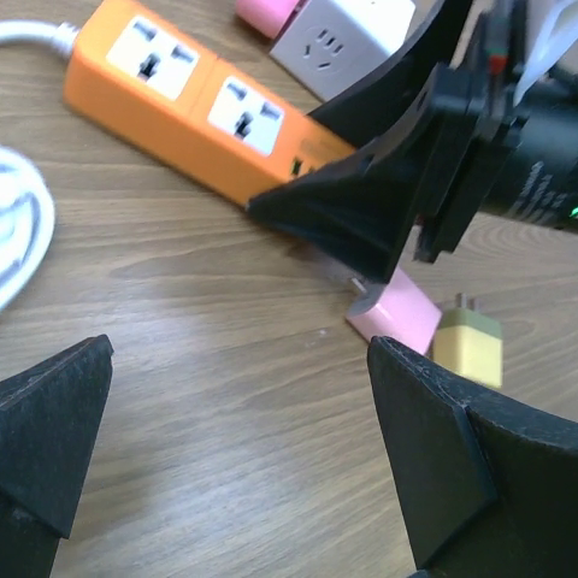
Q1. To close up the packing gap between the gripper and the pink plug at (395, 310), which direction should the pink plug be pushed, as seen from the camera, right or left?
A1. left

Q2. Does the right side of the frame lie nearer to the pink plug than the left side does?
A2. yes

